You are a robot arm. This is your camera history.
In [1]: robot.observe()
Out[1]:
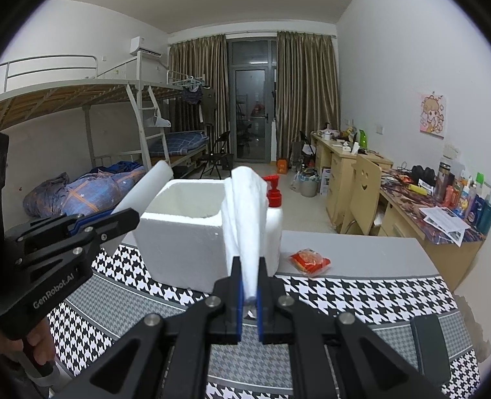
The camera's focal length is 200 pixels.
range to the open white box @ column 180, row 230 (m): 0.27
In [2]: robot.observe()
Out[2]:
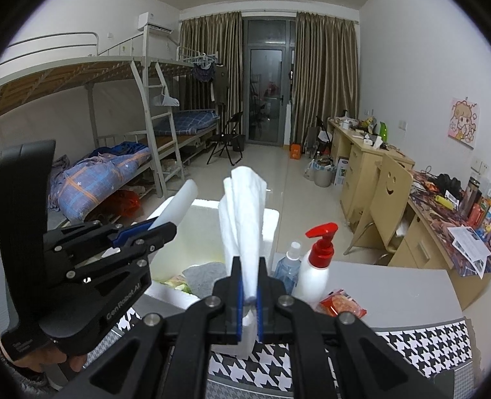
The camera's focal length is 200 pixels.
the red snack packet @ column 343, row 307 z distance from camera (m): 0.28
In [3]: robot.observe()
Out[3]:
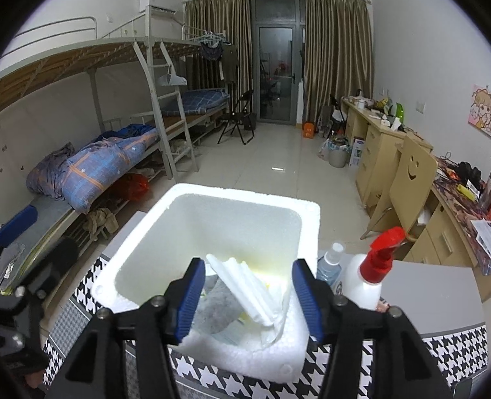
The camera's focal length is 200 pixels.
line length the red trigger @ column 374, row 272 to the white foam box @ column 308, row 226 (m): 0.08
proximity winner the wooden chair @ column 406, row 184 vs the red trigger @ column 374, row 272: red trigger
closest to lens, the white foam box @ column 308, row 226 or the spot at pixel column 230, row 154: white foam box @ column 308, row 226
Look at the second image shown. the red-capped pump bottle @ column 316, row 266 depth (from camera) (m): 0.21
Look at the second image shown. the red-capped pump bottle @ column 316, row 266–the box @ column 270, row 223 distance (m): 0.08
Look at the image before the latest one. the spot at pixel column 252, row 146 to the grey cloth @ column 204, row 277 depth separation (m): 3.49
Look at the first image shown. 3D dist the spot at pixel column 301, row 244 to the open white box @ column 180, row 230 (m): 0.31
